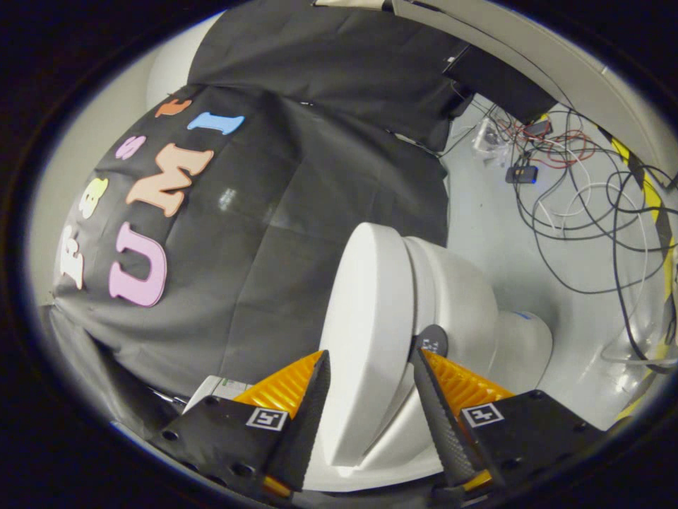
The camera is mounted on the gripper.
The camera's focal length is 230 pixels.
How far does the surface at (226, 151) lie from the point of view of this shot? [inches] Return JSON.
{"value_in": 29.9}

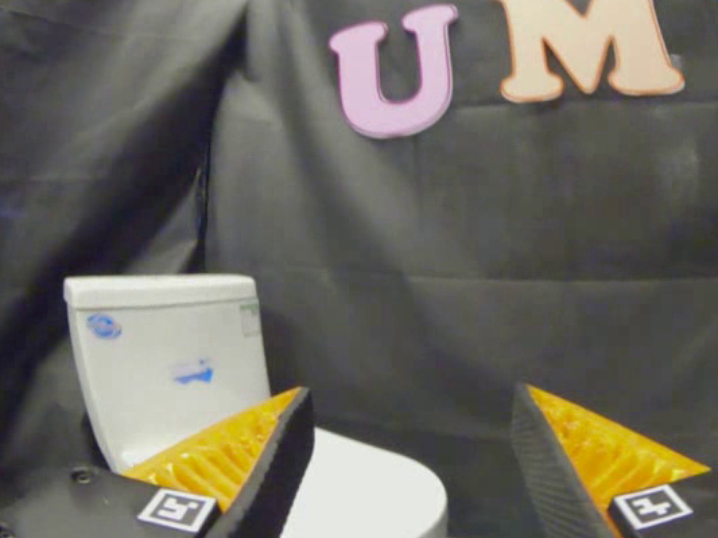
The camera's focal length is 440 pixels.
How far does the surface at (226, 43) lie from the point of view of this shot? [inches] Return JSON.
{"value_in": 37.4}

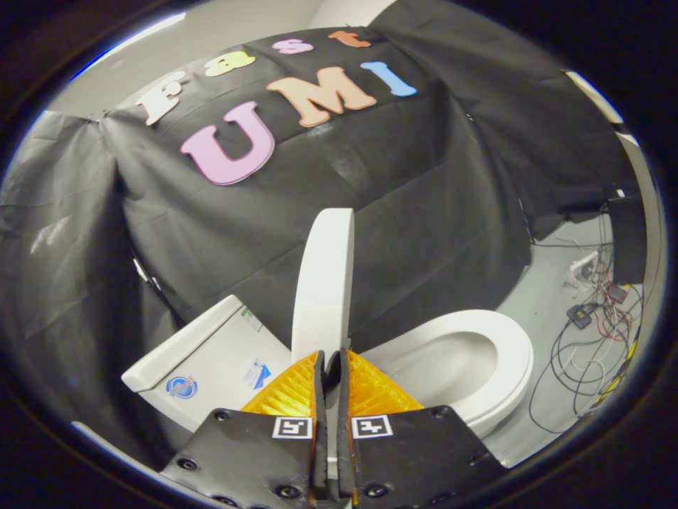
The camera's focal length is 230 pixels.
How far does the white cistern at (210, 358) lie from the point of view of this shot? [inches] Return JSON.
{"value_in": 12.2}

